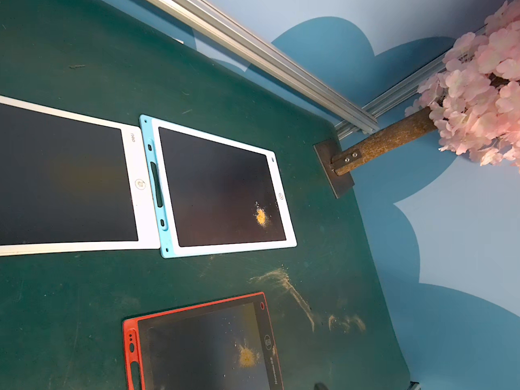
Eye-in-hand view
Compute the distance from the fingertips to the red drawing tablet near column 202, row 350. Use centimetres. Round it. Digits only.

26

